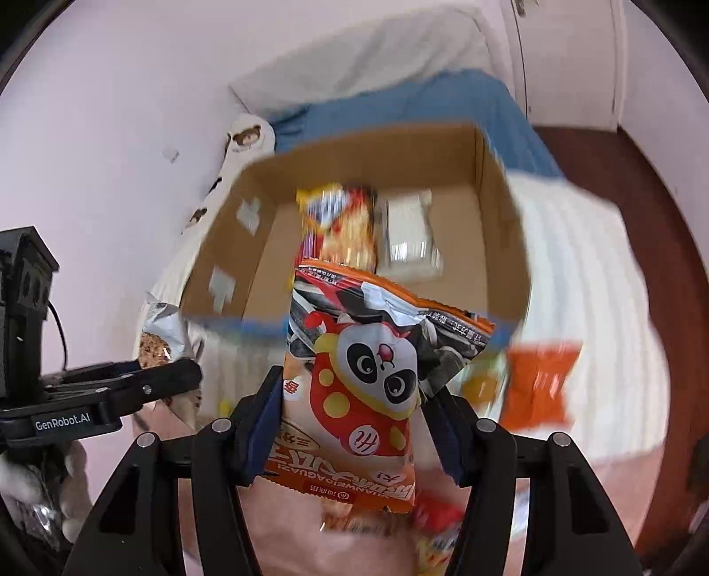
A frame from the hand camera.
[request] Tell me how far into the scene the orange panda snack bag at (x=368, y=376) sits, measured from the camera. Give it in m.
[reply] Roughly 0.079m.
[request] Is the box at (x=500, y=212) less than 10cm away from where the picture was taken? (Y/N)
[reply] N.
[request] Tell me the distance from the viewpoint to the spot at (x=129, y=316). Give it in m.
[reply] Roughly 0.789m.
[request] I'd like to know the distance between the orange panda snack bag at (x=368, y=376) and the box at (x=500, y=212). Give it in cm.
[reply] Roughly 26.0cm.
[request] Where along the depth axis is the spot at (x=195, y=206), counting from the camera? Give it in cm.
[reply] Roughly 112.7cm.
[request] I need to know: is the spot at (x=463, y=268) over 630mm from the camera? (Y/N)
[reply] N.
